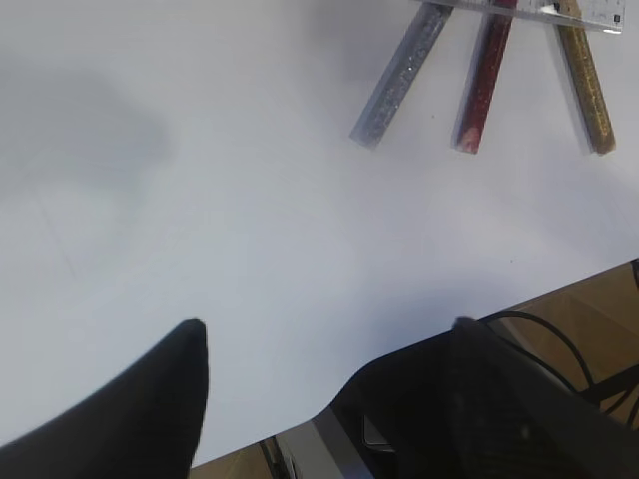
- Depth of the glue sticks at (484, 75) from the viewer? Roughly is fine.
- 0.33 m.
- Which would the camera see as farther away: pixel (358, 229) or pixel (587, 429)?
- Pixel (358, 229).
- distance camera pixel (412, 205)
Roughly is fine.
- 0.34 m.
- What's the z-distance of pixel (202, 175) from the camera? Roughly is fine.
- 0.30 m.
- Find the depth of pixel (102, 442). Roughly is fine.
- 0.07 m.
